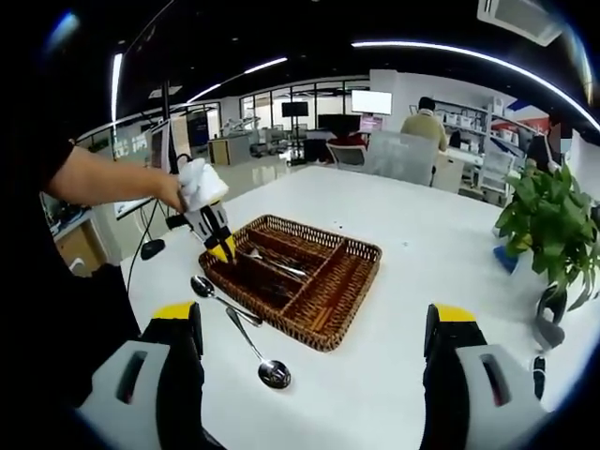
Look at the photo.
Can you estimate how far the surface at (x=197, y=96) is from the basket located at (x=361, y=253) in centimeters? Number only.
719
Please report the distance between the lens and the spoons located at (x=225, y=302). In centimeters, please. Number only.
35
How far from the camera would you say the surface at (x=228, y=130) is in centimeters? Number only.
516
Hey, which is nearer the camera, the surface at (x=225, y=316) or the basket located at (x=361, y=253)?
surface at (x=225, y=316)
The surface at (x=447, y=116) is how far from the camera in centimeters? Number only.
355
